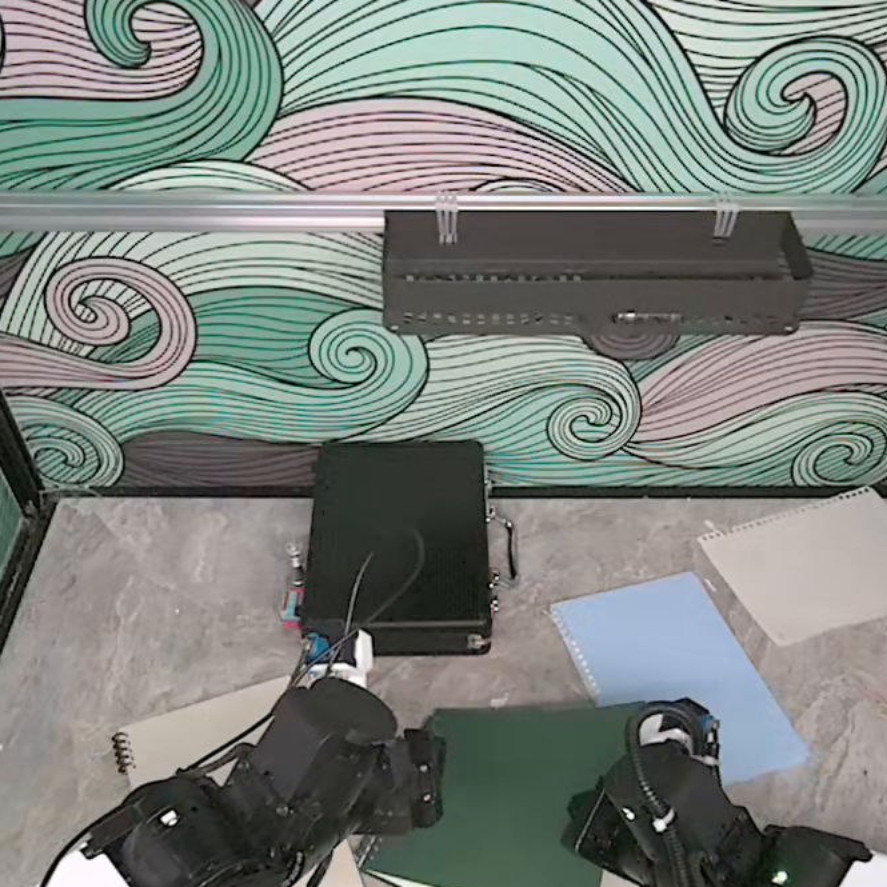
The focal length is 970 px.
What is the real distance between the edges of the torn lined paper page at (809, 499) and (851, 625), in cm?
18.8
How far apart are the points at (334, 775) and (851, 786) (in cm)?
64.4
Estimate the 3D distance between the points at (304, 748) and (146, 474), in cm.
84.1
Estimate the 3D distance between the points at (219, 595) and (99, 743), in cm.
22.2
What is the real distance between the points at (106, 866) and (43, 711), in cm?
60.0
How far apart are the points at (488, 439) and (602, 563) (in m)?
0.21
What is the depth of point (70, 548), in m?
1.19
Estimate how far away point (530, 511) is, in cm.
122.4
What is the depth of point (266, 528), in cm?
120.5
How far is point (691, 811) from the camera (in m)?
0.61
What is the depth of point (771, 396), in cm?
117.6
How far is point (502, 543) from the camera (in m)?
1.19
